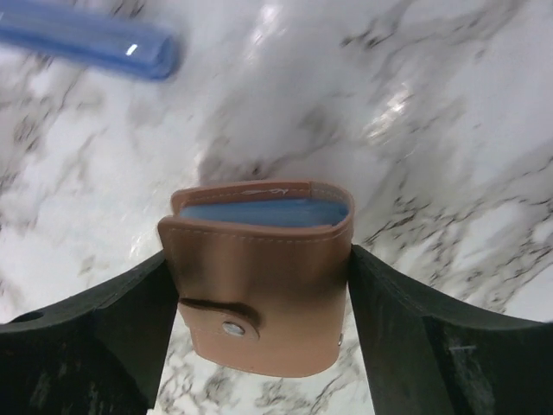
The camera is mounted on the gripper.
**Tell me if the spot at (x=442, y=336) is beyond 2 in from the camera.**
yes

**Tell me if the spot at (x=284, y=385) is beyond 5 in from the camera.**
yes

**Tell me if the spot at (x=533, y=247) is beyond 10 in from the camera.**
no

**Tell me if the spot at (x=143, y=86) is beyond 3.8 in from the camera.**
yes

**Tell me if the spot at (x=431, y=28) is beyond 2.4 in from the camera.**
yes

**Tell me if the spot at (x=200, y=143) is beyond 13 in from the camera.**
no

